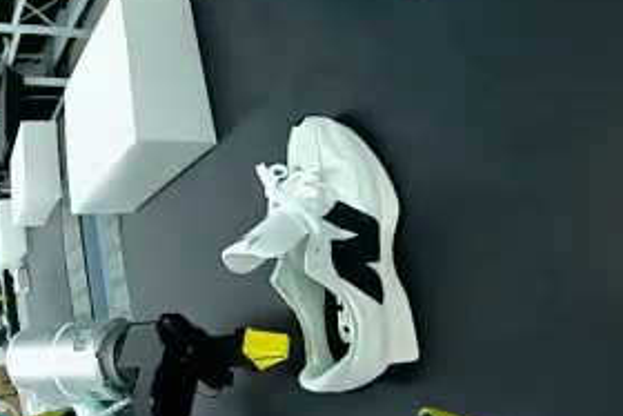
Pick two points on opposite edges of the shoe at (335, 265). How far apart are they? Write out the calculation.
Real span ≈ 24.1 cm
Edge pixels: (273, 166), (396, 362)
Apparent span = √((396 − 273)² + (362 − 166)²) = 231 px
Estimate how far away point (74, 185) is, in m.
0.92
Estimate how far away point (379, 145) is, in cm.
47.6
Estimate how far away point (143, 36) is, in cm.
68.3
